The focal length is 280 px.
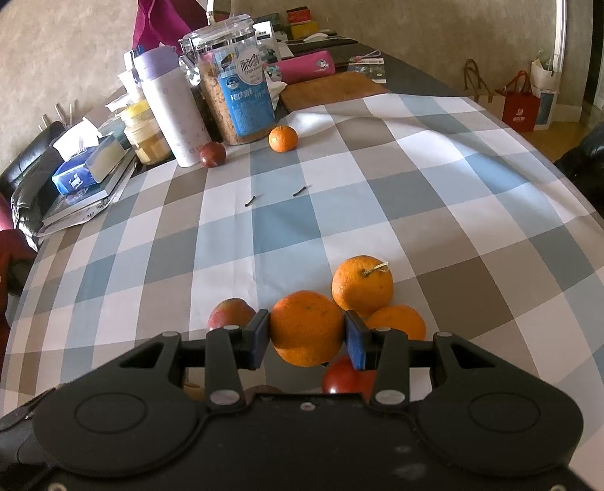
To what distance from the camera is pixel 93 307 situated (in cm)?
25.1

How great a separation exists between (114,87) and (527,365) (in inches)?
71.97

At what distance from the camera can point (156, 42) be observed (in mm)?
560

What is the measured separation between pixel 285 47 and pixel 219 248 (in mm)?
965

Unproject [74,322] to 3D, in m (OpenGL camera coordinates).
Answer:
(-0.281, -0.090, -0.242)

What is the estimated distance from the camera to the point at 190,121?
0.348m

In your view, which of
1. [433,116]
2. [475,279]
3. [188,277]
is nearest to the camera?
[475,279]

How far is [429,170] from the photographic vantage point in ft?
0.946

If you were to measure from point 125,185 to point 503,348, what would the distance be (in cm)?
56.1

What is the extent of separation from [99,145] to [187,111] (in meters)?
0.233

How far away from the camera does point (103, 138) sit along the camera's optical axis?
1.355ft

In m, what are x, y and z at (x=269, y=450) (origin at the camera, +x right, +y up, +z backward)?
(-0.007, -0.037, -0.041)

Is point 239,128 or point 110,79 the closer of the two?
point 239,128

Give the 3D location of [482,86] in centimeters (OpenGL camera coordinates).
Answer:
(113.5, 105.4, -136.6)

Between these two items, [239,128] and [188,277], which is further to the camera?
[239,128]

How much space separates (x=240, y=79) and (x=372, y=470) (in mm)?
397

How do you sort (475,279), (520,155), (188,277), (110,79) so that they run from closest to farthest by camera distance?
(475,279), (188,277), (520,155), (110,79)

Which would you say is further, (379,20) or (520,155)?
(379,20)

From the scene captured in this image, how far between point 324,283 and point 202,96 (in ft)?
1.071

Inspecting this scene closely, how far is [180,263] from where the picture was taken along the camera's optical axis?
26.7 centimetres

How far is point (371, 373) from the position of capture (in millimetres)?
147

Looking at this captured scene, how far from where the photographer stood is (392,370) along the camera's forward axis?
2.63 inches

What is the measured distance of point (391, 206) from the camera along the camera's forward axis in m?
0.264
